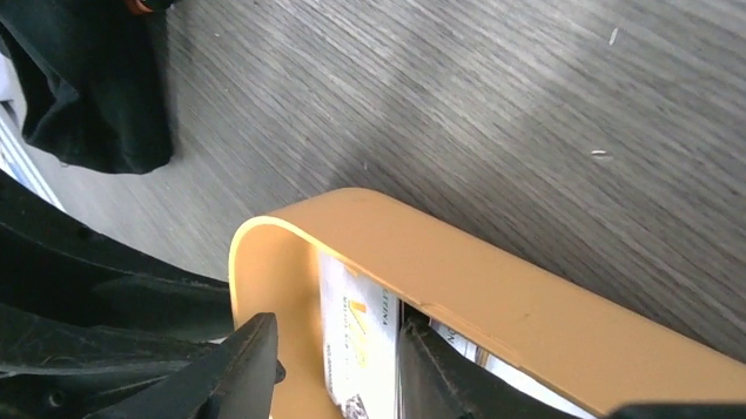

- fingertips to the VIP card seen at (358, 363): 2.8 centimetres.
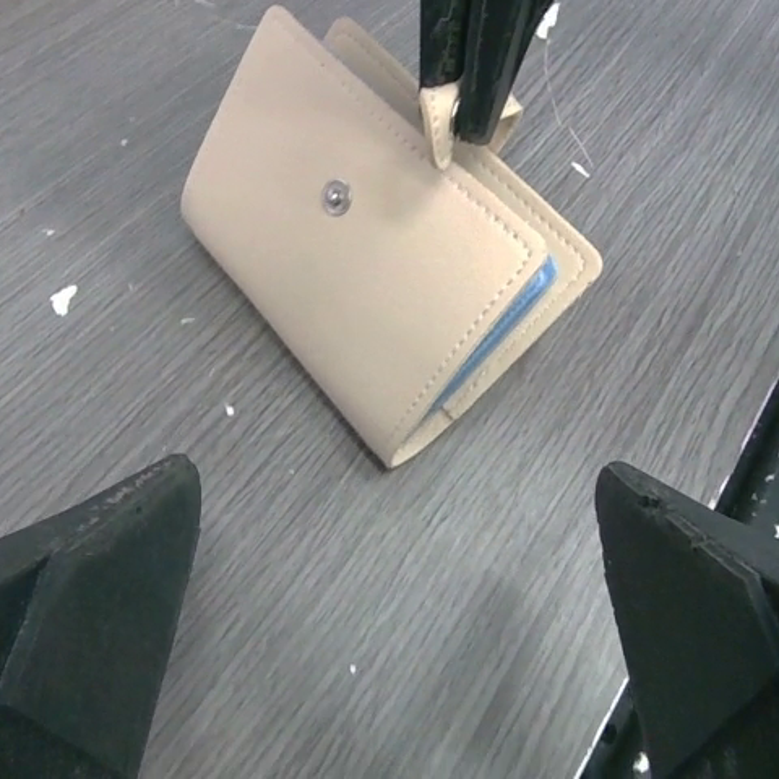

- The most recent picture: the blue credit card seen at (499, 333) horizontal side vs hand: Right.
